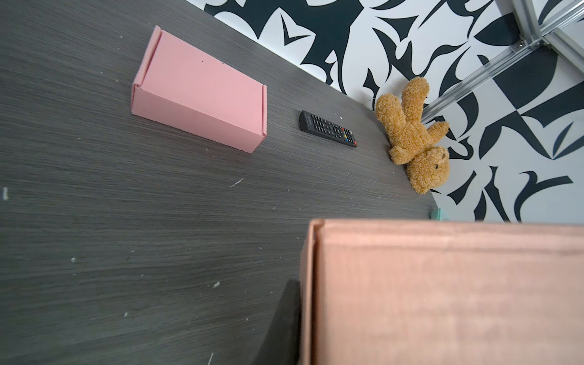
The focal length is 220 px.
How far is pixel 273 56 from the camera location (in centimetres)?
48.7

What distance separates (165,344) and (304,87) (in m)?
0.482

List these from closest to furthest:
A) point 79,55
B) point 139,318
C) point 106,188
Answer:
point 139,318, point 106,188, point 79,55

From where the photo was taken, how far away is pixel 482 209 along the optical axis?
638 mm

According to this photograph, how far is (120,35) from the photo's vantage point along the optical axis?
29.0 centimetres

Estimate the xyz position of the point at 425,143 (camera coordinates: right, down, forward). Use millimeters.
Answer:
(402, -110, 620)

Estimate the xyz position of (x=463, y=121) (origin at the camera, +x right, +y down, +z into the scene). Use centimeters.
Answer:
(59.7, -19.6, 70.4)

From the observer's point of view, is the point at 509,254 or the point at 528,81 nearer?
the point at 509,254

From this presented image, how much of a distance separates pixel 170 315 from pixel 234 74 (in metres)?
0.285

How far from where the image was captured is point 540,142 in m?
0.546

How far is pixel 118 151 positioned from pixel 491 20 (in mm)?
862

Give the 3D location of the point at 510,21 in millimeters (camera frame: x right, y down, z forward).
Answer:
(602, -414, 531)

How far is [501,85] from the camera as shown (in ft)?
2.054

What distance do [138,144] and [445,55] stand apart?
793mm

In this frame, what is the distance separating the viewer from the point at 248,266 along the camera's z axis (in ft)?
0.869

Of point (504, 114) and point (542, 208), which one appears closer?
point (542, 208)

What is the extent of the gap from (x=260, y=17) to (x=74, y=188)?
1.477 ft

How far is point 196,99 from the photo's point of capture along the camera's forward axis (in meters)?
0.266

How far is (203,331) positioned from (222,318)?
1.9 cm

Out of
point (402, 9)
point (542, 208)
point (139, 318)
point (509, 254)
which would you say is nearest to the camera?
point (509, 254)

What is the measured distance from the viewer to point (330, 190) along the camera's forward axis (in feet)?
1.333

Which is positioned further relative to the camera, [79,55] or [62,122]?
[79,55]

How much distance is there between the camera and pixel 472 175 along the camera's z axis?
2.190ft
